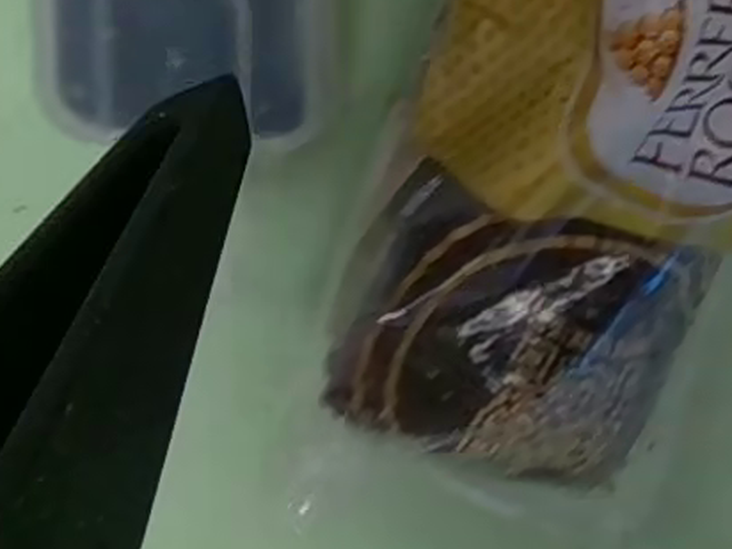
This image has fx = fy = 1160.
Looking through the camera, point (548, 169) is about 5 inches away.
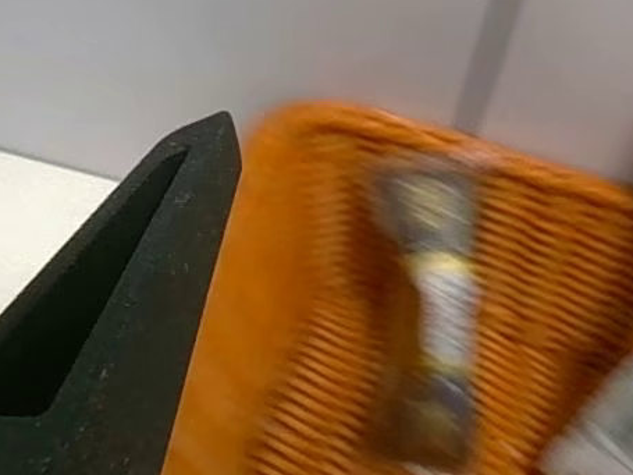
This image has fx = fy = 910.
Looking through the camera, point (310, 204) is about 15 inches away.
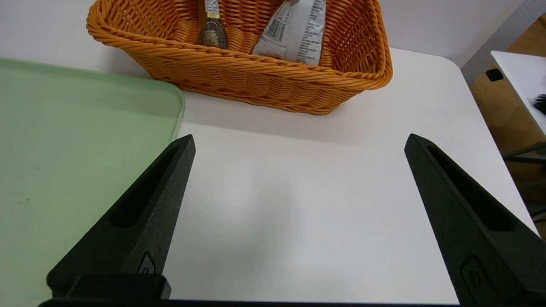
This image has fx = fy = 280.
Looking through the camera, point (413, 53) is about 18 inches away.
